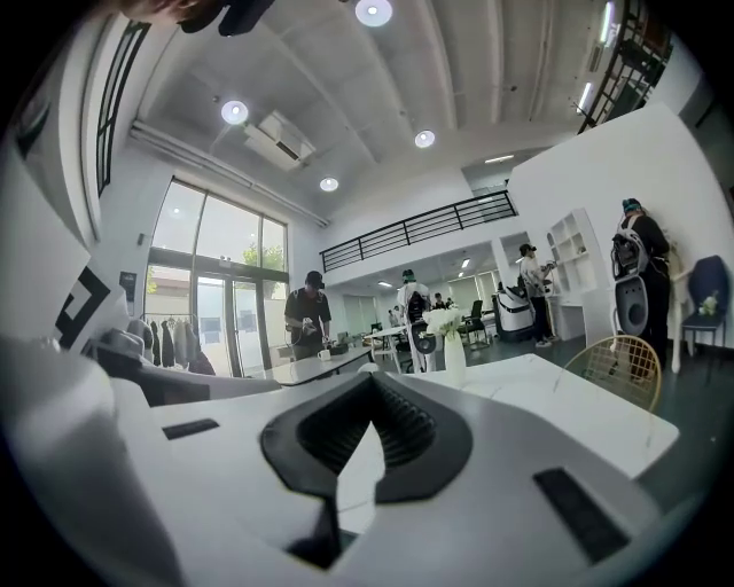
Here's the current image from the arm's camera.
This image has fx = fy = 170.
farther from camera (the slim white vase near <453, 351> vs the spot at pixel <297, 177>)	the spot at pixel <297, 177>
farther from camera (the spot at pixel <229, 287> vs the spot at pixel <299, 233>)	the spot at pixel <299, 233>
farther from camera (the spot at pixel <517, 201> vs the spot at pixel <374, 161>)	the spot at pixel <374, 161>
the spot at pixel <252, 224> depth (from camera)	13 feet
the spot at pixel <264, 190> z-depth	13 feet
distance the slim white vase near <453, 351> to the spot at pixel <374, 161>	20 feet
